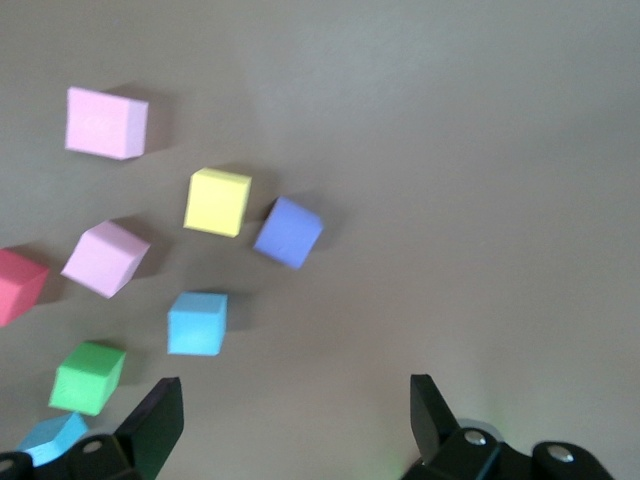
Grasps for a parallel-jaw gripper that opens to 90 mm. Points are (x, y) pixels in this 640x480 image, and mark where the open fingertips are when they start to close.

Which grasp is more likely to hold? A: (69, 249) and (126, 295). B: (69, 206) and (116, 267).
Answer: A

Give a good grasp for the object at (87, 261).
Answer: [[76, 239], [142, 273]]

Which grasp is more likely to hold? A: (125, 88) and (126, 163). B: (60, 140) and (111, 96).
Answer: A

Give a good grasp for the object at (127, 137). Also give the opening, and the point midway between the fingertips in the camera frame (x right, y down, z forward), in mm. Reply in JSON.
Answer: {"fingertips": [[105, 159], [121, 88]], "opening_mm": 82, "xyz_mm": [-237, -133, 436]}

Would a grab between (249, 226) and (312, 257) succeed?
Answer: Yes

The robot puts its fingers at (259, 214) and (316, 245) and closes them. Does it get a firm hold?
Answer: Yes

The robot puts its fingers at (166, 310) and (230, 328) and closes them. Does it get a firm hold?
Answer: Yes

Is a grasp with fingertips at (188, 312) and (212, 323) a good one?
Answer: No

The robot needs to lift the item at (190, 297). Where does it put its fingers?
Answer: [[168, 305], [227, 338]]

